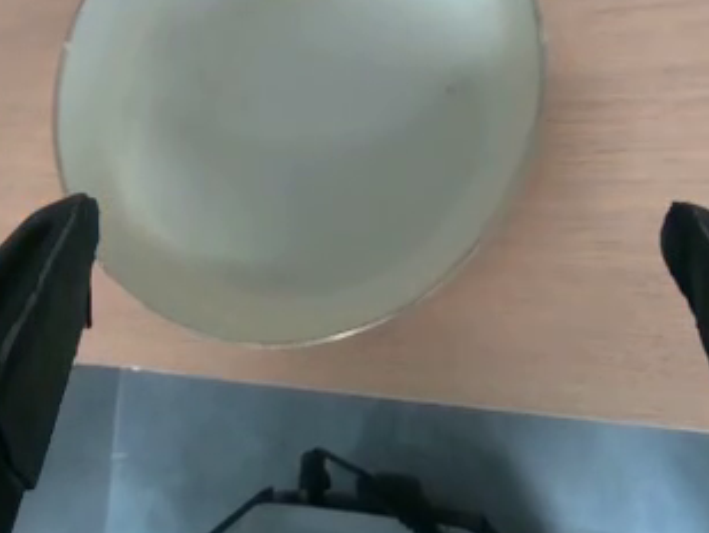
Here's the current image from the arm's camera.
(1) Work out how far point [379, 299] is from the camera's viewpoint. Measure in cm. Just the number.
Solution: 21.2
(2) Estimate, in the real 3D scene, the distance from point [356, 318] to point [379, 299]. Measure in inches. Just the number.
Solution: 0.4
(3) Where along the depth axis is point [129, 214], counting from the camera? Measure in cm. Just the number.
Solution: 23.7
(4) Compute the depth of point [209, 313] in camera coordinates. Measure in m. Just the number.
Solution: 0.218
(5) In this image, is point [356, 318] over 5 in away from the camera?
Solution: Yep.
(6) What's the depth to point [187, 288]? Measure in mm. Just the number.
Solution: 225
